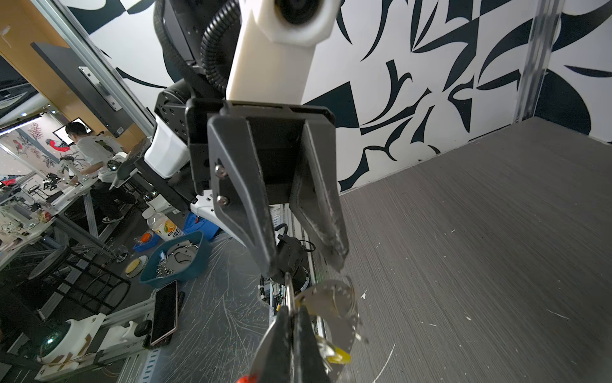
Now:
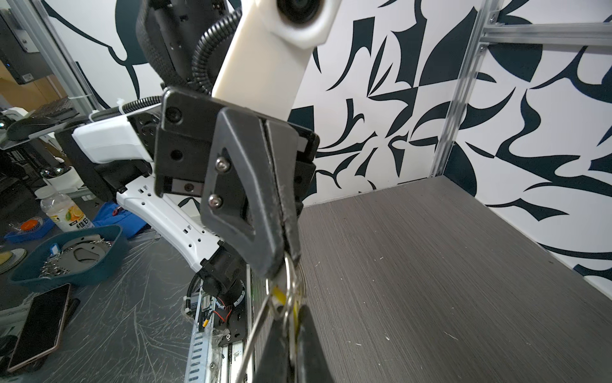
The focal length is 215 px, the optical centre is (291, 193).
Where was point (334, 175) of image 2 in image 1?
[386, 148]
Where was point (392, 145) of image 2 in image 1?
[454, 97]
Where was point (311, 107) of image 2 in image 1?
[347, 84]
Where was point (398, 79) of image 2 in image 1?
[449, 18]
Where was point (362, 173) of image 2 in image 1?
[420, 139]
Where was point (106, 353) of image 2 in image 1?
[209, 332]
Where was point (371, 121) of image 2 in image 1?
[421, 78]
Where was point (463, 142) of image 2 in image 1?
[561, 66]
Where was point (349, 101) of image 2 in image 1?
[390, 63]
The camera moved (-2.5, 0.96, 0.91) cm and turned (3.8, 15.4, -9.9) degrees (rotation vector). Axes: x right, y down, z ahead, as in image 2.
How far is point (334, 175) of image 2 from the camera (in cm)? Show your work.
Same point in image 1: (386, 148)
Lens distortion: small
With the camera's turn undone = (386, 148) rotated by (-3.8, -15.4, 9.9) degrees = (327, 176)
Disparity in x = 327 - 334 = -7 px, too small to triangulate
Estimated depth ≈ 77.5 cm
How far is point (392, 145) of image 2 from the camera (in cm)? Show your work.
Same point in image 1: (454, 97)
Lens distortion: small
With the camera's turn undone = (454, 97) rotated by (-3.8, -15.4, 9.9) degrees = (385, 146)
Disparity in x = 385 - 392 = -7 px, too small to triangulate
Estimated depth ≈ 74.9 cm
